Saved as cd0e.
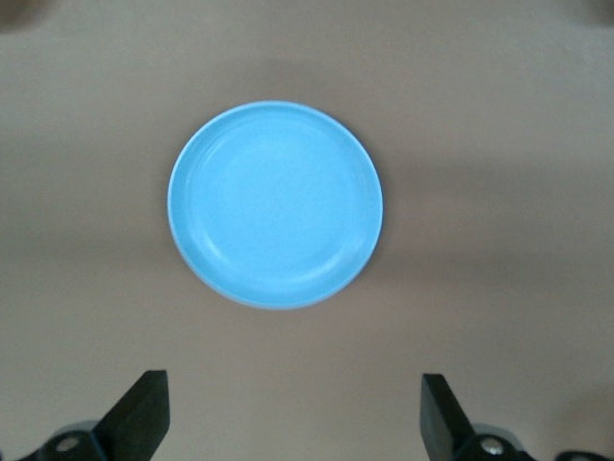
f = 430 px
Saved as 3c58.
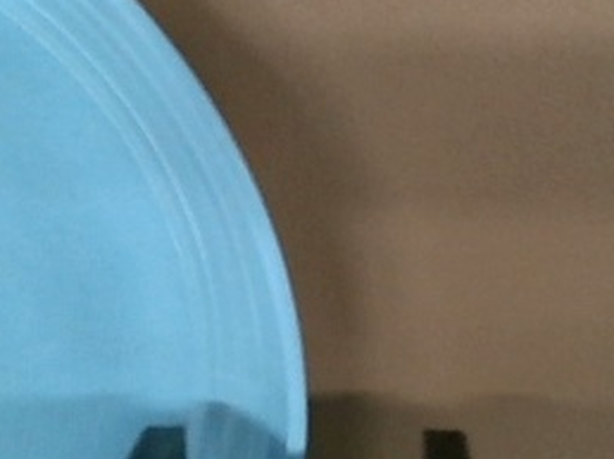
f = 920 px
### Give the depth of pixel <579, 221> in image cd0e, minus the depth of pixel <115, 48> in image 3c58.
10.7 in

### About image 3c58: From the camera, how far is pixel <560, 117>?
approximately 6.1 in

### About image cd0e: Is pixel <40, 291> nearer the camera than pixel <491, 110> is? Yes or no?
no

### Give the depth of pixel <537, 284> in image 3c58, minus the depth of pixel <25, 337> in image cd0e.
-12.3 in

